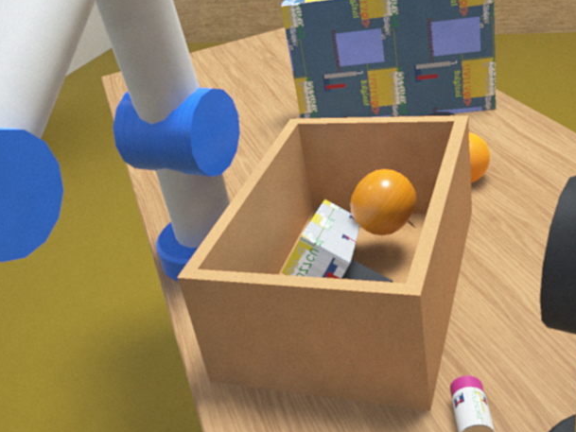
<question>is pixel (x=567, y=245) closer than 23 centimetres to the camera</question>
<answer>no</answer>
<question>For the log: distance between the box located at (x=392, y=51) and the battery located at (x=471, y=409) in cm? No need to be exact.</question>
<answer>59 centimetres</answer>
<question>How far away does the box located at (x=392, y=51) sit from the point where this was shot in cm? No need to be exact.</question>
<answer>99 centimetres</answer>
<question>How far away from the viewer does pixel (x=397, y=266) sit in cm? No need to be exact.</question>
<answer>74 centimetres</answer>
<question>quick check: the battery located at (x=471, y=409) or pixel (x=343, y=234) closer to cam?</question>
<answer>the battery located at (x=471, y=409)</answer>
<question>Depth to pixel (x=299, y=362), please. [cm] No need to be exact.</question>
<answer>59 centimetres</answer>
